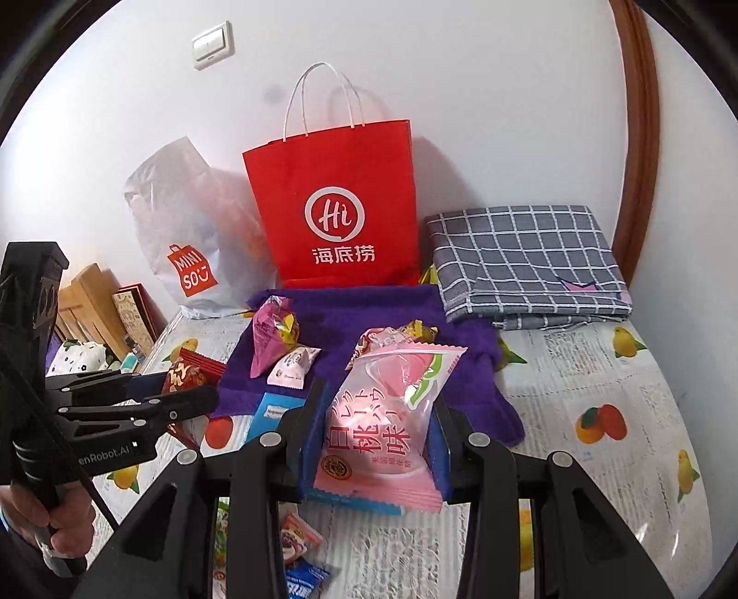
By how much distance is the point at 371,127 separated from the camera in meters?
0.293

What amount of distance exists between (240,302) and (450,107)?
0.488 m

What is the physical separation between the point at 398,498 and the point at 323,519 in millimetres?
193

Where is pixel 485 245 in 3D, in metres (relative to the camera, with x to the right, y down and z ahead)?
(0.181, -0.113, 0.433)

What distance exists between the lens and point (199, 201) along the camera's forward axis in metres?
0.340

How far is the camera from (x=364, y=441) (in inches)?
3.65

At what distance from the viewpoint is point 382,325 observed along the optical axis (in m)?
0.408

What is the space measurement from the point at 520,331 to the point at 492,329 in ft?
0.179

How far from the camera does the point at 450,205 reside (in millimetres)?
473

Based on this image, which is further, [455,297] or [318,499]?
[455,297]

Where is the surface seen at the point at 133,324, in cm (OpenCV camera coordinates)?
(-77.4, 3.3, 66.9)

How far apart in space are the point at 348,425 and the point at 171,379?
0.474 feet

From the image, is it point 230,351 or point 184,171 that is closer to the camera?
point 184,171

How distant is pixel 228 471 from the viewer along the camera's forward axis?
0.212ft

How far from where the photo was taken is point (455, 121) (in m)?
0.375

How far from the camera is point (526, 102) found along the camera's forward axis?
0.329 meters

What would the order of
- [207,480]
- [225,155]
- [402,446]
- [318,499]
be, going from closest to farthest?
[207,480] < [402,446] < [318,499] < [225,155]

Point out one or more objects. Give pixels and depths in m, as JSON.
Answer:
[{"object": "red packet", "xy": [189, 371], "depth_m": 0.157}, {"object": "pink peach-flavour packet", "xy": [387, 424], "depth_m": 0.093}]
